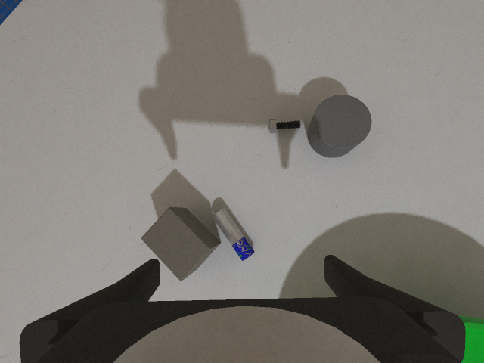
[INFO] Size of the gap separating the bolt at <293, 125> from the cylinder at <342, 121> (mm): 8 millimeters
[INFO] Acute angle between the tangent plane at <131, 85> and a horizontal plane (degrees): 0°
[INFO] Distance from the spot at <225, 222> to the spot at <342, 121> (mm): 134 millimeters
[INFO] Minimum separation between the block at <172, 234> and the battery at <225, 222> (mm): 8 millimeters
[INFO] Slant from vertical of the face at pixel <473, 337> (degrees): 46°
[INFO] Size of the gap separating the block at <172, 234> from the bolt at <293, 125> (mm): 111 millimeters
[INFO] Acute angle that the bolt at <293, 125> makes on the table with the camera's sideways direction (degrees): 2°
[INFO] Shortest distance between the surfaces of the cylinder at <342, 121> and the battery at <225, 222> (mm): 103 millimeters
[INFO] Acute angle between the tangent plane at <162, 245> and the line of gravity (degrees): 90°
